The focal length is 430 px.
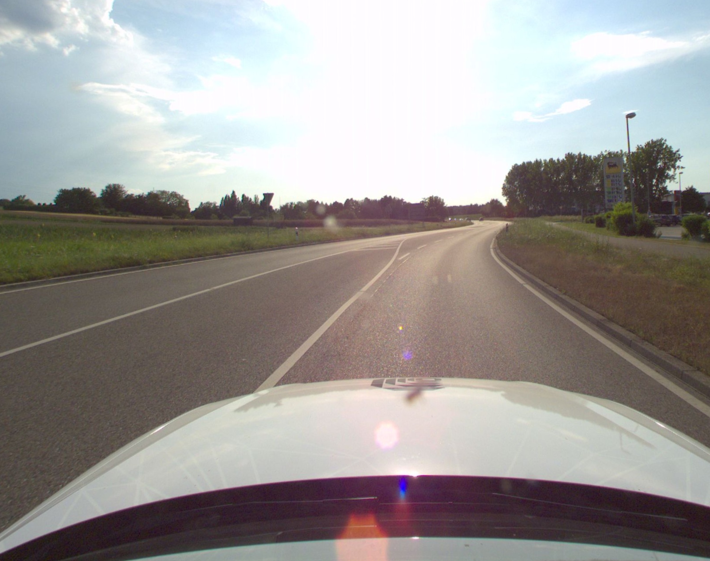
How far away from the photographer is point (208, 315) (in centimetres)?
743

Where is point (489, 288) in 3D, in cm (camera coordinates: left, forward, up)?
(-296, 920, -17)

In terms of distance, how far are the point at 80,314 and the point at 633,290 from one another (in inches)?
361

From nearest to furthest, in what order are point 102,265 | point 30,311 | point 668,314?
point 668,314, point 30,311, point 102,265

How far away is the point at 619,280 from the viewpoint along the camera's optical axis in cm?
856

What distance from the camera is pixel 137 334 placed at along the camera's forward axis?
20.5ft

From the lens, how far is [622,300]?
6270mm

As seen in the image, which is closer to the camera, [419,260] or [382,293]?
[382,293]

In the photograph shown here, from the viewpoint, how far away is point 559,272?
32.7ft

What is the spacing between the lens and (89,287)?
1066 centimetres

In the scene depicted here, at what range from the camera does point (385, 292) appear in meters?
9.04

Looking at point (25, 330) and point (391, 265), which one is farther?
point (391, 265)

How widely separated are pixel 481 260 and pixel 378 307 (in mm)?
8781

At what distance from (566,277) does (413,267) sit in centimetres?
526

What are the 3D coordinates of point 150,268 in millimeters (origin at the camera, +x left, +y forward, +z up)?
(6382, 14512, 452)

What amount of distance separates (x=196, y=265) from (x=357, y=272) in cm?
632

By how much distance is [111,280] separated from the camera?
11.7 meters

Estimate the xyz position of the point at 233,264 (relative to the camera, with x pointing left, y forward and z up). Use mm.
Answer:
(4152, 15625, 634)

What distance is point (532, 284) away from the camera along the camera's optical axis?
954cm

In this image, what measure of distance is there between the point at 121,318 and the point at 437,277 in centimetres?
695

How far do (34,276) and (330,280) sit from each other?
696 centimetres

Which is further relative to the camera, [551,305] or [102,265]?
[102,265]

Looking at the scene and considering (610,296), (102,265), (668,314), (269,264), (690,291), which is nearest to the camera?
(668,314)
